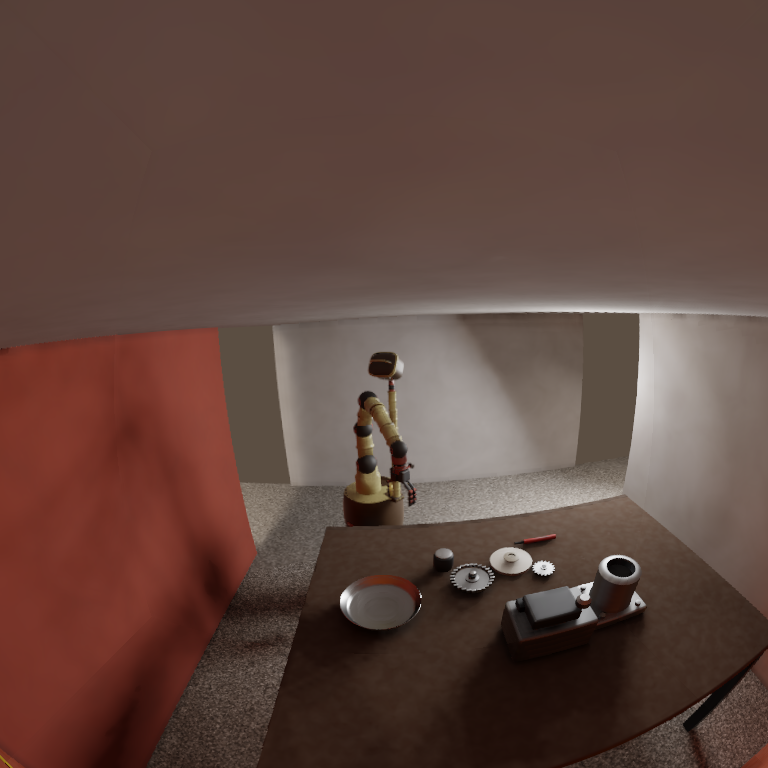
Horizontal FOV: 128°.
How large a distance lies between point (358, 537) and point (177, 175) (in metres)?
1.840

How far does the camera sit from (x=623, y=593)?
0.874 metres

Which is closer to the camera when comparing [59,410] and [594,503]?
[59,410]

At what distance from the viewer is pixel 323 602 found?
1.221m

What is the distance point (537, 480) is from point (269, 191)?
422.8 centimetres

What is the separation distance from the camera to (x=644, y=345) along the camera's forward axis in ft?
7.244

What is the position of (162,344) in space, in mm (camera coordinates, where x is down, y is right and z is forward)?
(-220, -1236, 1637)

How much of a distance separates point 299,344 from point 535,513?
2927mm

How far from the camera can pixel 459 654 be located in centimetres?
91.5

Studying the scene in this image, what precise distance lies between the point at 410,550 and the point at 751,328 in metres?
2.296

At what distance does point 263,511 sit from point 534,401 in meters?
3.323

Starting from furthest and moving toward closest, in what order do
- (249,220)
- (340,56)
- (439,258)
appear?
1. (439,258)
2. (249,220)
3. (340,56)

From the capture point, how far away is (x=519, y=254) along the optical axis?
35.0 centimetres

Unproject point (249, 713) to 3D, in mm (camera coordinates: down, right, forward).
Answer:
(1748, -714, 1121)

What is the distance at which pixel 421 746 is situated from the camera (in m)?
0.568

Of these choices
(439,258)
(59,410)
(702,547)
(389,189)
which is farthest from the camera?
(702,547)

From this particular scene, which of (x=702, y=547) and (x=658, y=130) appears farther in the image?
(x=702, y=547)

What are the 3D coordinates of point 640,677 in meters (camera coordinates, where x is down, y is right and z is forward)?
(0.962, 0.841, 0.597)

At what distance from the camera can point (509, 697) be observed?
69.7 cm

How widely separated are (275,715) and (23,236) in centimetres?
123.9

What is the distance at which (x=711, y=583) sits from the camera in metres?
0.835

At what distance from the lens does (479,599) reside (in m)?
1.182

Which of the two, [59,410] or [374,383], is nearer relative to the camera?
[59,410]
